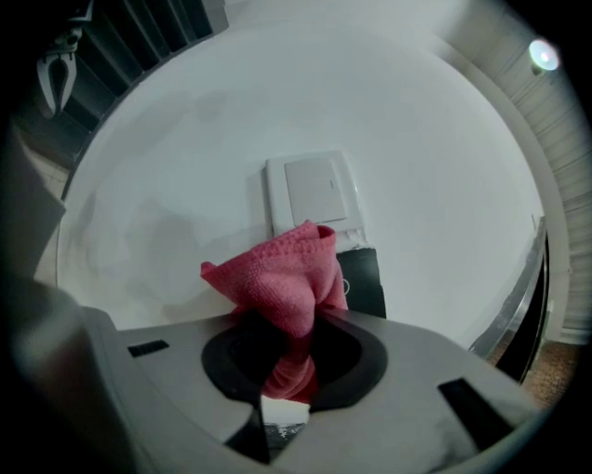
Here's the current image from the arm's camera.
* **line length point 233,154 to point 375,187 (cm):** 16
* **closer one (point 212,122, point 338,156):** point 338,156
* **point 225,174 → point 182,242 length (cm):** 8
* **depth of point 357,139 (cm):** 14
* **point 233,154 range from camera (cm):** 14
